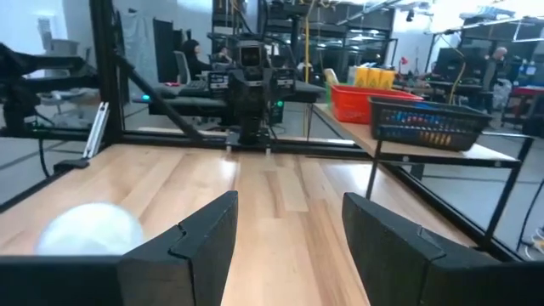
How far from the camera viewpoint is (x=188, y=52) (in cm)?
450.5

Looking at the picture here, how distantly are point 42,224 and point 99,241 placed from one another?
1.087 feet

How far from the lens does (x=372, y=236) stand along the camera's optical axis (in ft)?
0.267

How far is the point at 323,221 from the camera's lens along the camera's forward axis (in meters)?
0.459

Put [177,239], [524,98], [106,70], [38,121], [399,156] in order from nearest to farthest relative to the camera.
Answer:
[177,239]
[399,156]
[106,70]
[38,121]
[524,98]

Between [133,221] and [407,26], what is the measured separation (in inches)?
209.35

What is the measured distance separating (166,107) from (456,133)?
0.637m

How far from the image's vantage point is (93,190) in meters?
0.487

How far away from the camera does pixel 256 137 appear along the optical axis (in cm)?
76.2

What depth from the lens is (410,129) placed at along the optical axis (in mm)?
387

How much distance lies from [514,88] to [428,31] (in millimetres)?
1583

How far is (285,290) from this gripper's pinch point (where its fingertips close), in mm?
247

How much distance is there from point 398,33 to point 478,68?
1318 millimetres

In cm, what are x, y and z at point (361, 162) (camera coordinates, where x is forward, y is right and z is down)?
(75.1, 24.8, 2.2)

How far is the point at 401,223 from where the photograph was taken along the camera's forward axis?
0.076 meters

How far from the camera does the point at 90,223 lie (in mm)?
155

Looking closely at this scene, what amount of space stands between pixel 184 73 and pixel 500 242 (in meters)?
4.750

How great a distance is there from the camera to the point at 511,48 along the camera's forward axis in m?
4.133

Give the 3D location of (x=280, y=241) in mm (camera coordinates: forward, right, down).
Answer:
(398, 15, 126)

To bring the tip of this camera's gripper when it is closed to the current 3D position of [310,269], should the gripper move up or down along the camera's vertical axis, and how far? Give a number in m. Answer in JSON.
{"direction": "down", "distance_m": 0.128}

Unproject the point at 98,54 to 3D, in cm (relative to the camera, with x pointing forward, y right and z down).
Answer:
(65.3, -41.3, -23.9)

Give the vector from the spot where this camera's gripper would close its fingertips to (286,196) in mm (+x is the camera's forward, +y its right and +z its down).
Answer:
(424, 21, 63)

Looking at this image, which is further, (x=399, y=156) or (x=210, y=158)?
(x=210, y=158)

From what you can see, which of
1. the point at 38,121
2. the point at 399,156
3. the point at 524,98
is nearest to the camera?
the point at 399,156

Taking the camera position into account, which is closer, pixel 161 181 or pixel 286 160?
pixel 161 181

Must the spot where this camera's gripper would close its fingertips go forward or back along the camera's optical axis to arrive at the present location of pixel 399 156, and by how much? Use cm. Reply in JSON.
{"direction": "forward", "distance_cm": 25.2}

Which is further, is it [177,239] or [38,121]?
[38,121]
